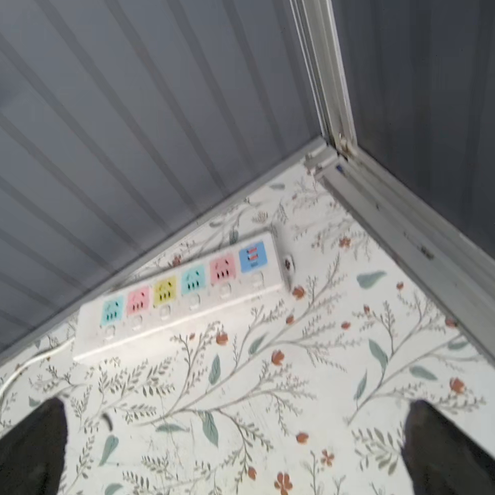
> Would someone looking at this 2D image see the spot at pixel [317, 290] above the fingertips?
Yes.
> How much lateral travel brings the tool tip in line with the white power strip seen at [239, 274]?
About 0.7 centimetres to the right, I think.
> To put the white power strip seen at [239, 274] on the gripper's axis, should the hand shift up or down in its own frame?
It's down in the gripper's frame.
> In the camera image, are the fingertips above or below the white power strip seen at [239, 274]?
In the camera image, the fingertips are below the white power strip seen at [239, 274].
